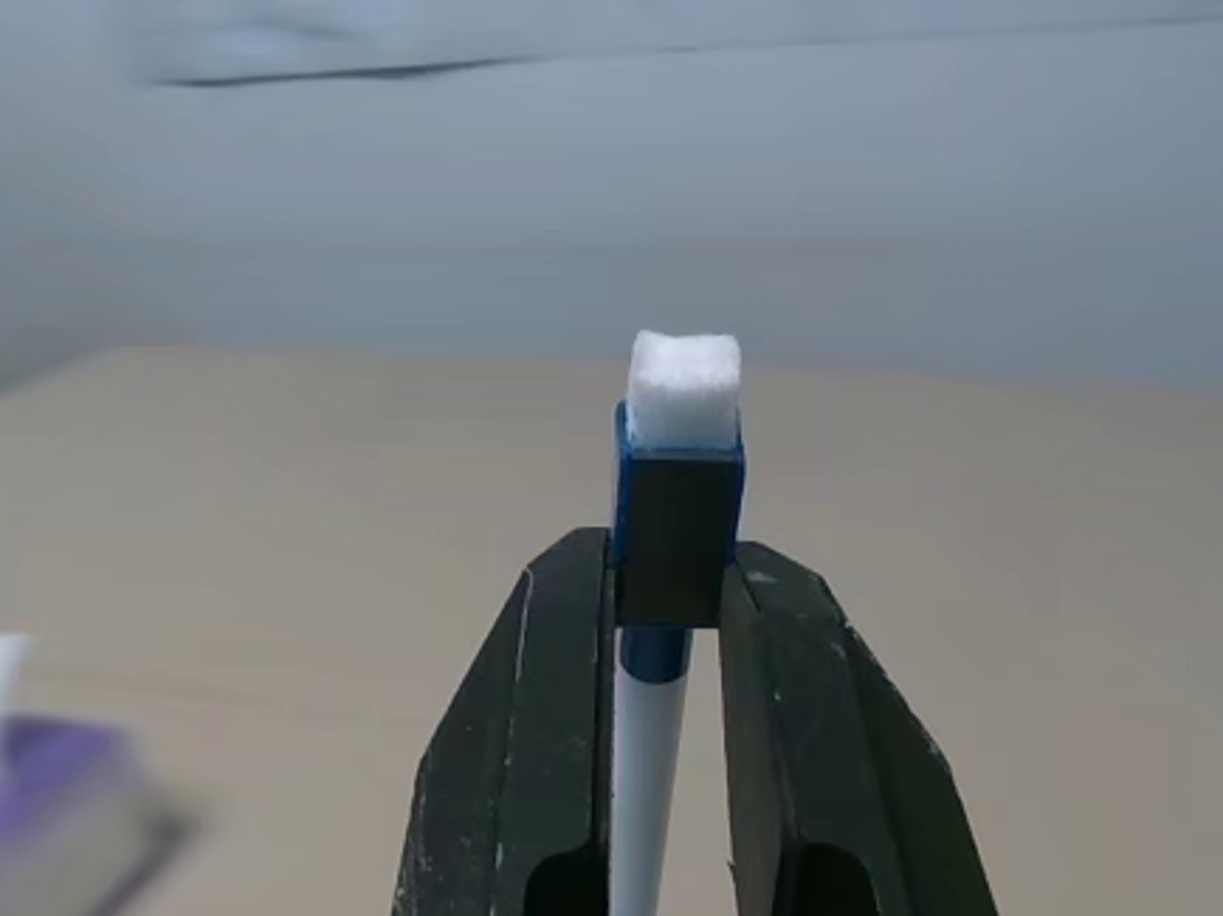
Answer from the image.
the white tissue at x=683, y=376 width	0.01 m
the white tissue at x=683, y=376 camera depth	0.11 m
